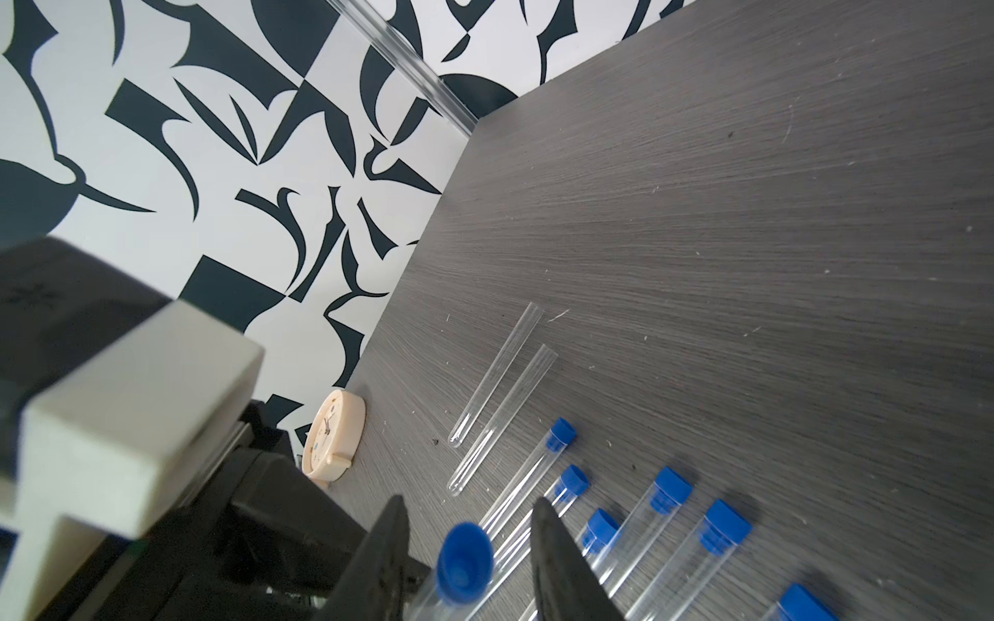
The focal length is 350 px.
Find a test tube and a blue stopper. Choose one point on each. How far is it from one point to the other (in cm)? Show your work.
Test tube: pixel (722, 529), depth: about 16.1 cm
Blue stopper: pixel (674, 490), depth: about 18.1 cm
Difference in the image plane: about 1.3 cm
Depth difference = 18.1 - 16.1 = 2.0 cm
Distance = sqrt(difference in the image plane^2 + depth difference^2) = sqrt(1.3^2 + 2.0^2) = 2.4 cm
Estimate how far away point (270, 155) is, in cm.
59.2
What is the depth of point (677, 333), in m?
0.226
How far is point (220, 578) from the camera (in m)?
0.104
